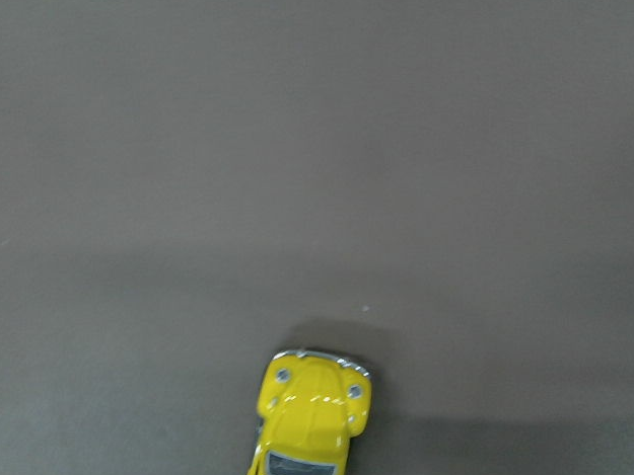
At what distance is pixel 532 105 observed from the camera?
191 millimetres

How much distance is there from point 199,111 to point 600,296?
0.660 feet

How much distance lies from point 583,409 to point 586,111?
0.498ft

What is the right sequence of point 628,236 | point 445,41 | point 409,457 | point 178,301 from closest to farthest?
point 445,41 → point 628,236 → point 178,301 → point 409,457

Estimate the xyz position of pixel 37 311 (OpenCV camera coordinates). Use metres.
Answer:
(-0.149, 0.039, 0.250)

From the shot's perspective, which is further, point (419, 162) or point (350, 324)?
point (350, 324)

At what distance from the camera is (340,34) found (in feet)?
0.618

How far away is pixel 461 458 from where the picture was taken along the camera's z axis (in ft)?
0.845

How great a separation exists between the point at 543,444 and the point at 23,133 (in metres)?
0.301

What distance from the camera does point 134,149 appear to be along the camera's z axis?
0.695 feet

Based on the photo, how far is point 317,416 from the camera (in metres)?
0.226

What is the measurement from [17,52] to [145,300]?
0.125 meters

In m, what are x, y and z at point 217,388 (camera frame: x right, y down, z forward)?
(-0.054, 0.082, 0.256)

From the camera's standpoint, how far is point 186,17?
0.192m

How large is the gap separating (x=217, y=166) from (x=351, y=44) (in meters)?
0.078

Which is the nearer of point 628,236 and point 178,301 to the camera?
point 628,236

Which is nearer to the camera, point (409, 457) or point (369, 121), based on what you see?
point (369, 121)

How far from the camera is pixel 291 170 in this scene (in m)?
0.210

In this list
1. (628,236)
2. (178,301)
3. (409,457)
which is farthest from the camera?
(409,457)

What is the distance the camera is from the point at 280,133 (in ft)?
0.670

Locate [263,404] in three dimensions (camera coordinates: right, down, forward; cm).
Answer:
(-2.7, 8.3, 23.3)

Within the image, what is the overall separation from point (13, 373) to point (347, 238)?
20.5cm

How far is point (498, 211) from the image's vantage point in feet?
0.681
